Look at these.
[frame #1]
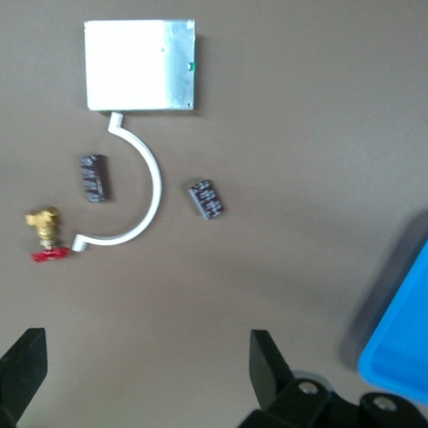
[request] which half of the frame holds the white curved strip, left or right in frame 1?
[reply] left
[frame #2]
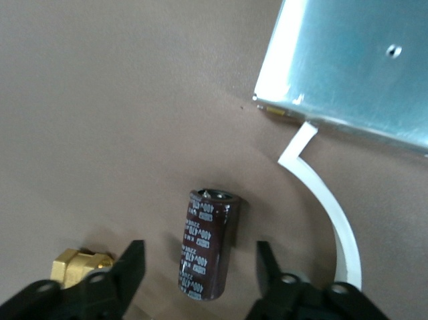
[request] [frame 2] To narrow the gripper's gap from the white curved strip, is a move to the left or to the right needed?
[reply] right
